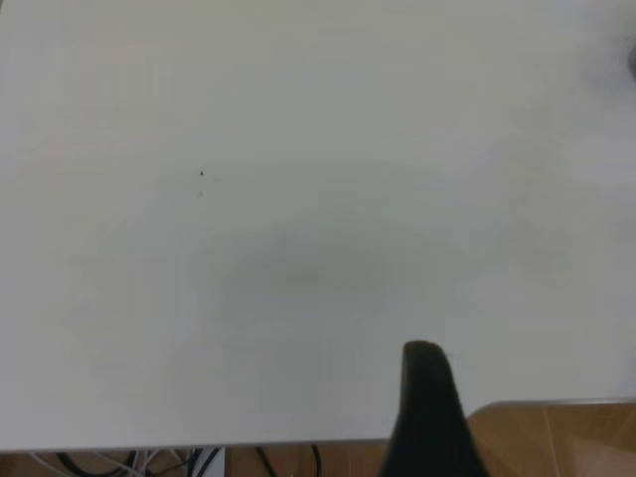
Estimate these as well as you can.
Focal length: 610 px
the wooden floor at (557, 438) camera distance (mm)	1365
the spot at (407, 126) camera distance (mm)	571
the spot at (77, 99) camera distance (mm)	578
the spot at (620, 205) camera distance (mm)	539
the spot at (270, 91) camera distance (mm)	587
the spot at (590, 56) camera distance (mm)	612
